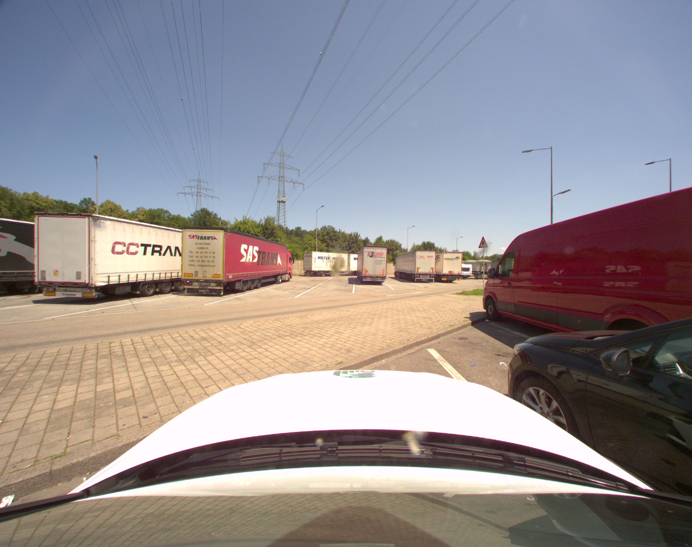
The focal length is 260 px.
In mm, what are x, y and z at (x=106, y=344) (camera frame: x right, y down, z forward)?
(-4567, 1347, 4849)

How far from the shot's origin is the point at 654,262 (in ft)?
11.2

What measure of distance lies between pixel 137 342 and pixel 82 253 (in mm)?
10190

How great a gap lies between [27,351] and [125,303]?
9546 mm

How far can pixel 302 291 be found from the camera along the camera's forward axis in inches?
761

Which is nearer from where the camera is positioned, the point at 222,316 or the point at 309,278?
the point at 222,316

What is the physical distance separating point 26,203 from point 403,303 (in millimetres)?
114910

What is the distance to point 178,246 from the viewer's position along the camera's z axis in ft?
55.6

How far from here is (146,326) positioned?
7251mm

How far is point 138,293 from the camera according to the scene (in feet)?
46.2

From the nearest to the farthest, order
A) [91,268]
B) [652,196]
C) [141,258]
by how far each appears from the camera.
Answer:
[652,196]
[91,268]
[141,258]

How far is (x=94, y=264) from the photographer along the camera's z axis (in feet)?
38.0

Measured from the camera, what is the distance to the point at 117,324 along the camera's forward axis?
774cm

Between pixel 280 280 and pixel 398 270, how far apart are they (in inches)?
889

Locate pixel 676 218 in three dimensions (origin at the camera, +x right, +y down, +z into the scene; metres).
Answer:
(4.03, -0.65, 3.21)

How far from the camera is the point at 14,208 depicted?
7292cm

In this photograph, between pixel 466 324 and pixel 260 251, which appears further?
pixel 260 251

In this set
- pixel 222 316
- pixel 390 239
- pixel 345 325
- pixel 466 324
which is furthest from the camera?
pixel 390 239

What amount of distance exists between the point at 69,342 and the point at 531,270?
34.2ft

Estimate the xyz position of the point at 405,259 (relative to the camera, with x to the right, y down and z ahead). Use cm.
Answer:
(805, -183, 3796)

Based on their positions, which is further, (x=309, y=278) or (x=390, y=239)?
(x=390, y=239)

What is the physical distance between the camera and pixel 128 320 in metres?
8.50

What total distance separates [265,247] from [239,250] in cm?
499
